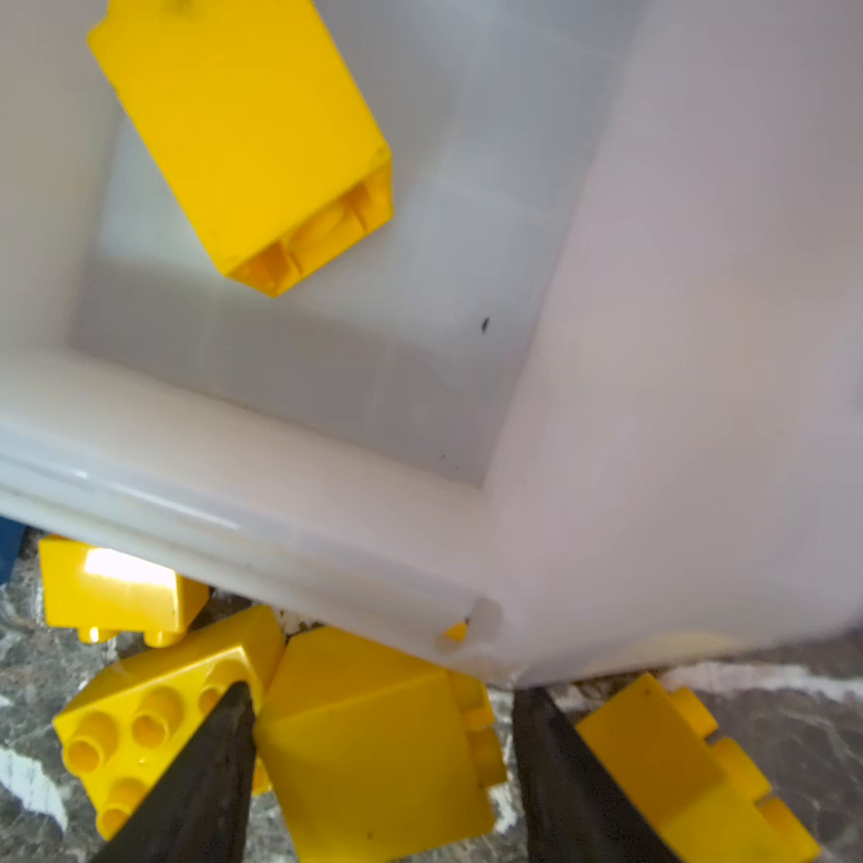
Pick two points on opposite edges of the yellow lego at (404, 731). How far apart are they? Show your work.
Actual size ≈ 4.4 cm
Edges: (265, 769), (491, 708)
Size in pixels = sqrt((491 - 265)^2 + (769 - 708)^2) = 234 px
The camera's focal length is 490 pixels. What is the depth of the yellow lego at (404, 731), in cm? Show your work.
Distance = focal length * actual size / size in pixels = 490 * 4.4 / 234 = 9.2 cm
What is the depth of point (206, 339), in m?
0.109
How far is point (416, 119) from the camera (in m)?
0.101
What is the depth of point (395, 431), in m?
0.110
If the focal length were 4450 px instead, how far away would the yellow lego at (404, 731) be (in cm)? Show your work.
Distance = focal length * actual size / size in pixels = 4450 * 4.4 / 234 = 83.7 cm
